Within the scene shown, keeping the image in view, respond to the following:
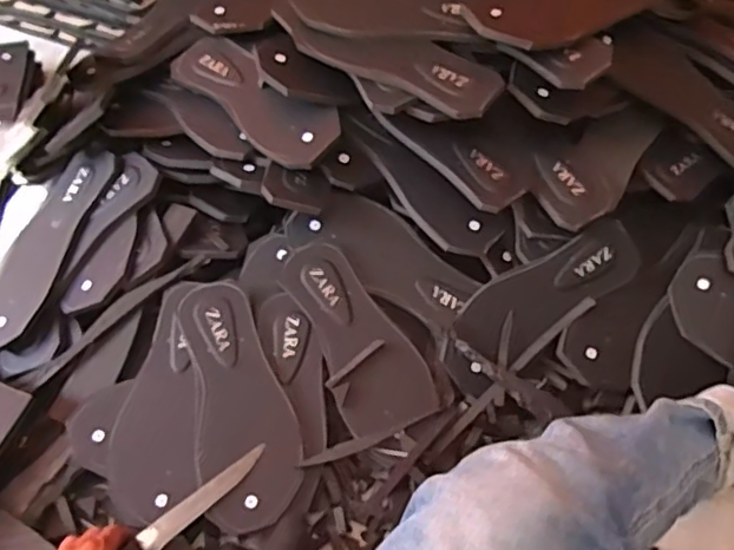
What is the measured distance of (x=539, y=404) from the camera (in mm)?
704

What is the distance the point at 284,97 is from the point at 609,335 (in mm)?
447

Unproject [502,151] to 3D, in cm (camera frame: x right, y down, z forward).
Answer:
(15.0, -13.7, 74.4)

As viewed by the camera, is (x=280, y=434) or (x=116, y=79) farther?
(x=116, y=79)

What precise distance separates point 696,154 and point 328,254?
0.452 meters

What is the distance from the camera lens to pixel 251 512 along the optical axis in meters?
0.636

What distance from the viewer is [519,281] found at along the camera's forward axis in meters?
0.738

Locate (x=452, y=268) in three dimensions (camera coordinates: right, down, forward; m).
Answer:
(0.097, -0.007, 0.761)

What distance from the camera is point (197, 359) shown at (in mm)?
695

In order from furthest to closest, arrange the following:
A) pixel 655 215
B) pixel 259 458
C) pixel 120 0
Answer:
pixel 120 0, pixel 655 215, pixel 259 458

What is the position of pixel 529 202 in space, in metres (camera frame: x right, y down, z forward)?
(0.181, -0.081, 0.750)

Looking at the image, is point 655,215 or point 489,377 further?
point 655,215

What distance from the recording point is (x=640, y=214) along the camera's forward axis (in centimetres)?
80.6

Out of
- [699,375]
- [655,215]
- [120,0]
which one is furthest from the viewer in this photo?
[120,0]

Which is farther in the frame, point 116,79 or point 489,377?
point 116,79

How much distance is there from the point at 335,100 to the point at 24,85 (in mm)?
584

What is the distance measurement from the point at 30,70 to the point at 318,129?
59.7cm

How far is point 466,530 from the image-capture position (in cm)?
37.9

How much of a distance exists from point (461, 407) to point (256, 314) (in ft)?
0.784

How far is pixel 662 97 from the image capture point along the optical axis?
2.552 feet

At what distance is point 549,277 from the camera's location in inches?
29.12

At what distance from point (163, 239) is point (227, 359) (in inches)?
6.35

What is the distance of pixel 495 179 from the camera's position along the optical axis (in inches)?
28.58
